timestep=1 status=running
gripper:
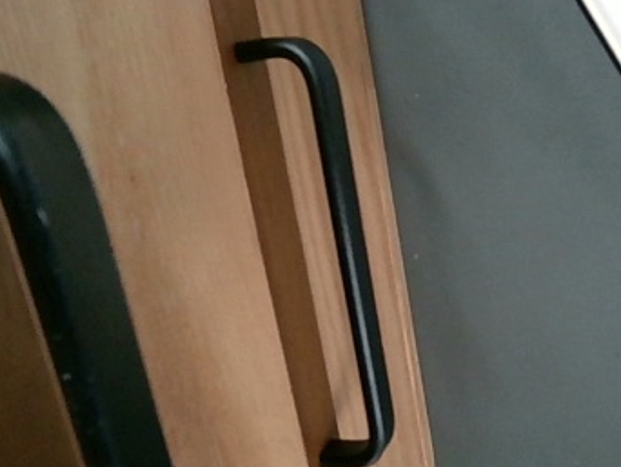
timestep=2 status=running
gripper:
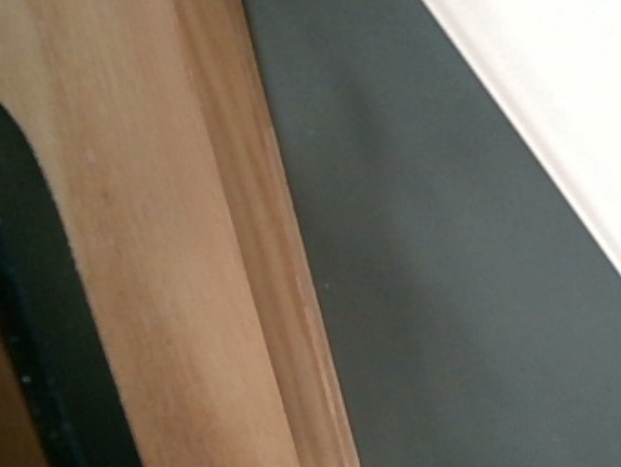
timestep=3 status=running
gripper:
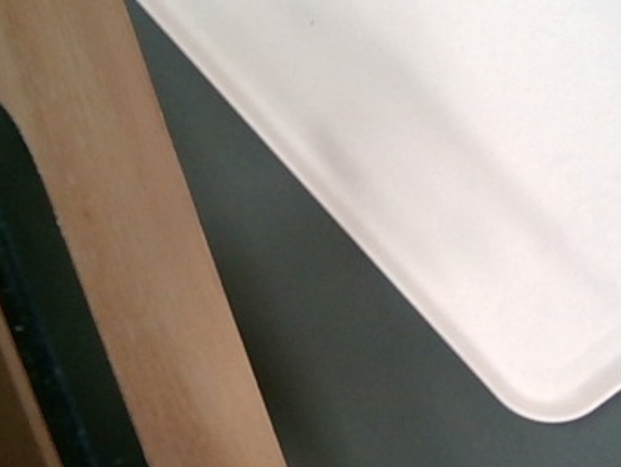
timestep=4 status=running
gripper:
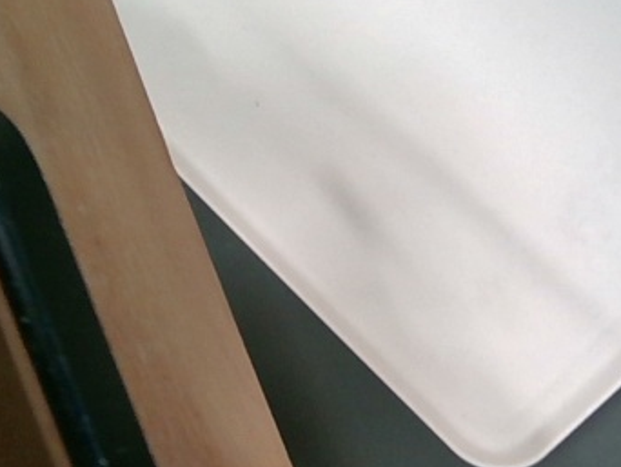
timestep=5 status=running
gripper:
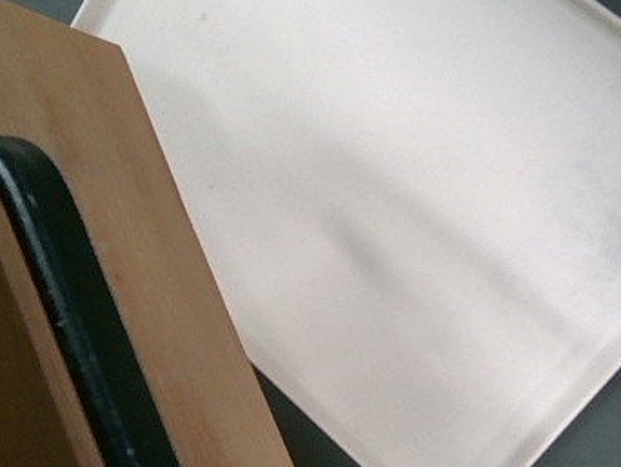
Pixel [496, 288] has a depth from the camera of 36.1 cm.
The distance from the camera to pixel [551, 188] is 34.7 cm.
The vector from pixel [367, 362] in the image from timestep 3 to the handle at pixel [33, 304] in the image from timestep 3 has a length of 29.9 cm.
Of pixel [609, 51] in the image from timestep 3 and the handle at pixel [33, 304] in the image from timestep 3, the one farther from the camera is pixel [609, 51] in the image from timestep 3.
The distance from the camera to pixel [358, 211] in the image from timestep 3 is 38.0 cm.
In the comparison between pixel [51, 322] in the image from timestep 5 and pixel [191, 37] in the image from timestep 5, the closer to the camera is pixel [51, 322] in the image from timestep 5.
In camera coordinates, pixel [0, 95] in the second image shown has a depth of 15.5 cm.
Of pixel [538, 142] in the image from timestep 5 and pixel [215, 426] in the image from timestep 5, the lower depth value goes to pixel [215, 426] in the image from timestep 5.
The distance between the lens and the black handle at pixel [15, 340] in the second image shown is 10.5 cm.
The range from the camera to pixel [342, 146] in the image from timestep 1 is 24.9 cm.
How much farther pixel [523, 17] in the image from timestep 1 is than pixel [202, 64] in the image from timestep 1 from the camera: 13.7 cm.
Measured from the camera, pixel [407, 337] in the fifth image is 38.4 cm away.
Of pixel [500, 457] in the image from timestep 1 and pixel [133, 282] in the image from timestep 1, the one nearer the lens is pixel [133, 282] in the image from timestep 1.
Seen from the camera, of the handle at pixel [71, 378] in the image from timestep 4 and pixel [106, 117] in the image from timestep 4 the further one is pixel [106, 117] in the image from timestep 4.
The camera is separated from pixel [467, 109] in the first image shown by 35.3 cm.
